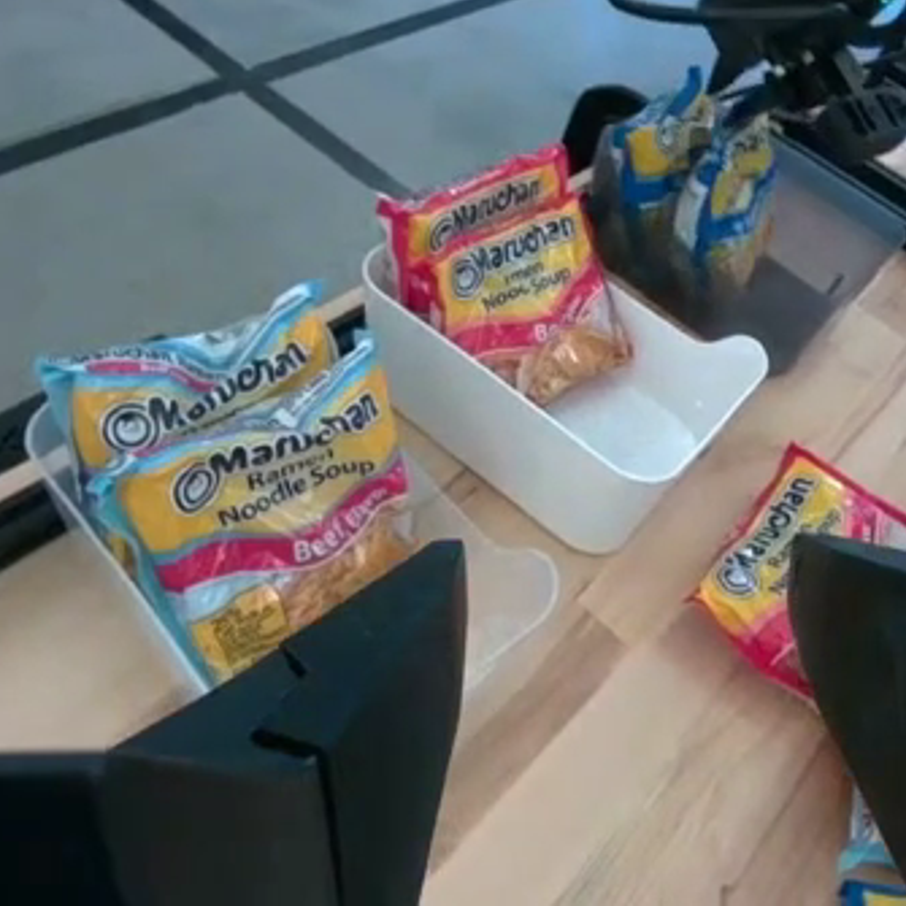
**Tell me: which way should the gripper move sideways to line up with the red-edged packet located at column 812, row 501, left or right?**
Right

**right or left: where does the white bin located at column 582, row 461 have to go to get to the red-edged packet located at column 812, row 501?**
Right

